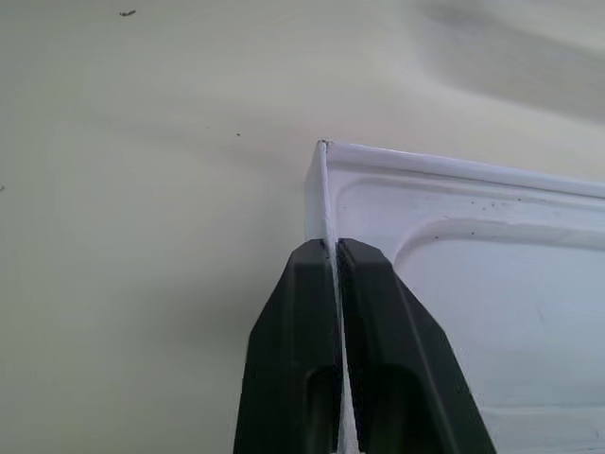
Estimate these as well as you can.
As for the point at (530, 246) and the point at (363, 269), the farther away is the point at (530, 246).
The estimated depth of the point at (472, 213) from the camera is 12.4 cm.
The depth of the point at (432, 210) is 12.1 cm.
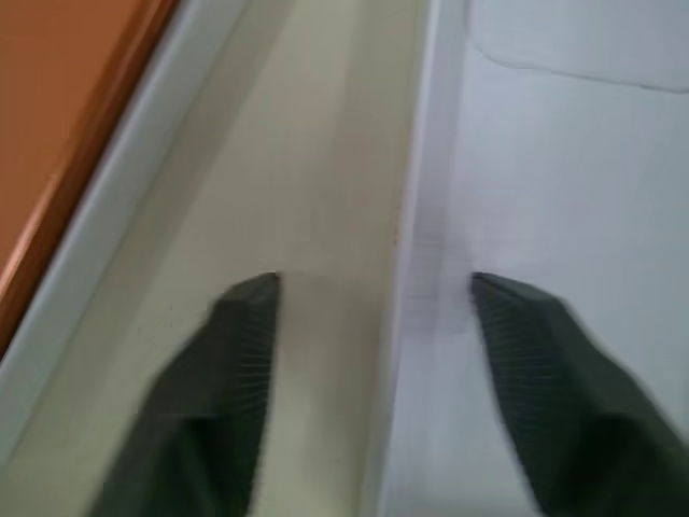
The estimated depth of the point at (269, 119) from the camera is 10.7 cm.
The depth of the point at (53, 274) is 8.4 cm.
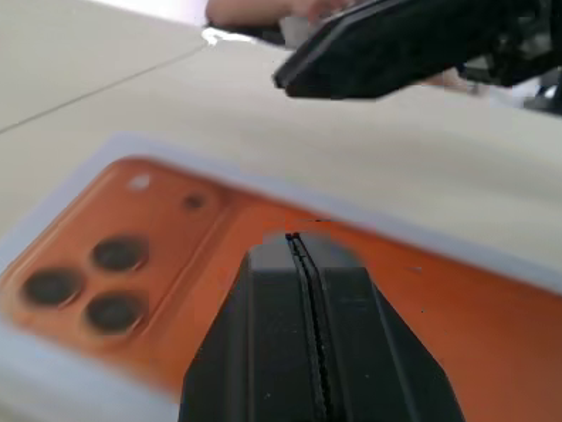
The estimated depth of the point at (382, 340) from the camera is 6.7 cm.
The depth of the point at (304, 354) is 6.4 cm.
